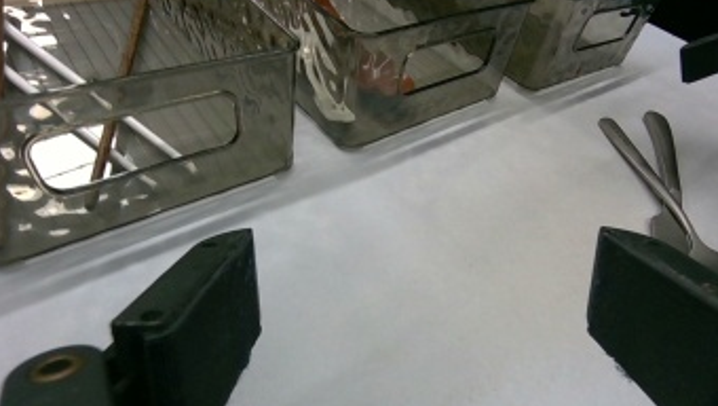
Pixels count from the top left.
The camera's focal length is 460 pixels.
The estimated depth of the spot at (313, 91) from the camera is 0.289 metres.
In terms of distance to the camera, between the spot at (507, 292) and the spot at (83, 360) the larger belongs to the spot at (507, 292).
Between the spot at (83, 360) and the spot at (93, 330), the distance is 0.147 metres.
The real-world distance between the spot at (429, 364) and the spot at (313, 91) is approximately 0.178 metres.
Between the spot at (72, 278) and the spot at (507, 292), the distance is 0.201 metres.
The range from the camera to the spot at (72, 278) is 0.206 metres.
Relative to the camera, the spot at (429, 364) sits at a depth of 0.194 metres.
